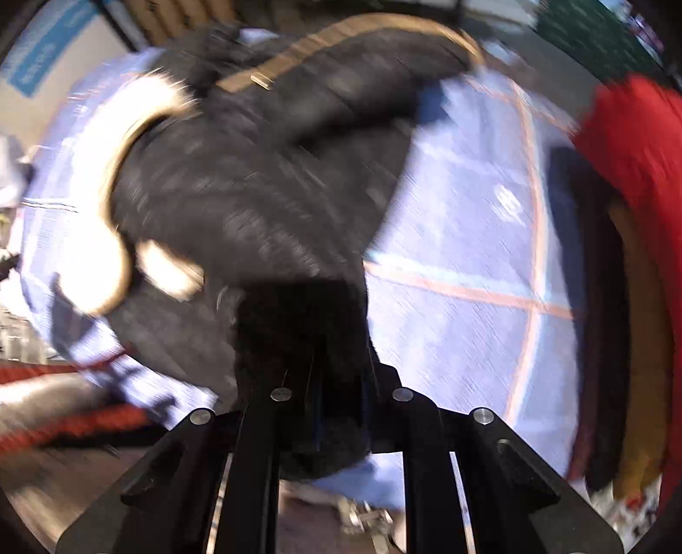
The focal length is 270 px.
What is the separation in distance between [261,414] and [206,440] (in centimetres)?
1.9

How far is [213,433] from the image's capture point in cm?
6.2

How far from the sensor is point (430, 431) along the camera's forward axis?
0.061 m

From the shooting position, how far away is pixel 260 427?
62 millimetres

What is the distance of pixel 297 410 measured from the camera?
0.071 meters

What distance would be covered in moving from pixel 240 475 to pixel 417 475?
4.0 centimetres

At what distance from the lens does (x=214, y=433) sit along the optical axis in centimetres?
6.3

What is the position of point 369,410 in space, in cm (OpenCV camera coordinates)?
(0.9, 4.1, 7.3)

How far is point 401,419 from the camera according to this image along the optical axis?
70 mm

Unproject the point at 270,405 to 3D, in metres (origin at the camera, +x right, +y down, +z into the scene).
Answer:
(-0.021, 0.039, 0.072)

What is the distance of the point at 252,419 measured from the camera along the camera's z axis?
6.5cm

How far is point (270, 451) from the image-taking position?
54 millimetres

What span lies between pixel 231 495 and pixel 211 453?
0.022 metres

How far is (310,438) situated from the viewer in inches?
2.55

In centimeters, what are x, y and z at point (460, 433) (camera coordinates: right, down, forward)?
(3.7, 4.9, 6.6)
